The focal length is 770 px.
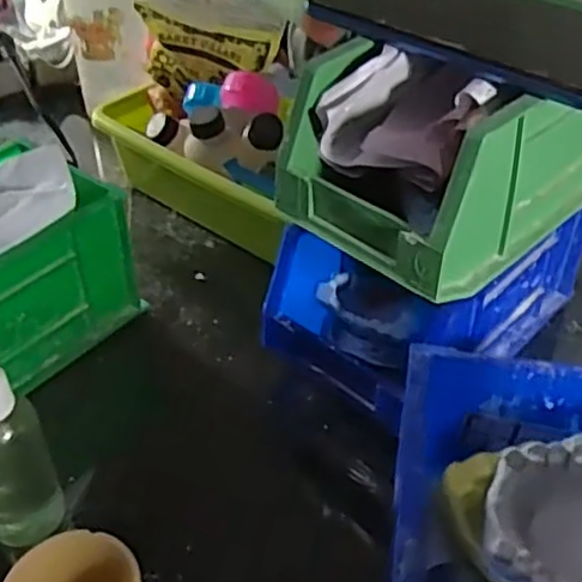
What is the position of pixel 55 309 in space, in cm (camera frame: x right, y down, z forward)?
(-12.7, 1.0, 41.6)

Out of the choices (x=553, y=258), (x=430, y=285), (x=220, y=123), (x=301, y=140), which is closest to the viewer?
(x=430, y=285)

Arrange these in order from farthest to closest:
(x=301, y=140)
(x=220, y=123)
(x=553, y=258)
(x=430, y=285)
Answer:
(x=220, y=123) → (x=553, y=258) → (x=301, y=140) → (x=430, y=285)

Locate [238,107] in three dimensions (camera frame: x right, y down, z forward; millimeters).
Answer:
(-33, -116, 479)

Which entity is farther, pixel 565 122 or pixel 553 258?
pixel 553 258

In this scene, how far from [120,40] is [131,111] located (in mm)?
87

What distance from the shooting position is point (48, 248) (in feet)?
1.28

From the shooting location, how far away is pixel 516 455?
0.902 feet

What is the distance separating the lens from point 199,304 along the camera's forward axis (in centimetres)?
47.4

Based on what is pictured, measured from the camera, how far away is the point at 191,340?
1.488 feet

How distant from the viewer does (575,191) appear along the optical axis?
1.276ft

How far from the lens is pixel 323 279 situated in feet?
1.35

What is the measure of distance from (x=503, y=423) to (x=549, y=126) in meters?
0.13

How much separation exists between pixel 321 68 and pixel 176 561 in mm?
234

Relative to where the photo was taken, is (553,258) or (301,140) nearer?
(301,140)

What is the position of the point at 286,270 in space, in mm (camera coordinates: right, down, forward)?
(-2, -11, 394)

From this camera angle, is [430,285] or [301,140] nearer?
[430,285]

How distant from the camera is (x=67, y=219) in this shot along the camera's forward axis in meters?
0.40

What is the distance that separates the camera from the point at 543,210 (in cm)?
37.3

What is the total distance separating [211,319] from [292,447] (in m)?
0.10

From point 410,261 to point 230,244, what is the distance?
218 mm

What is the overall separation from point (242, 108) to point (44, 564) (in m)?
0.29

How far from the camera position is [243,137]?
480mm
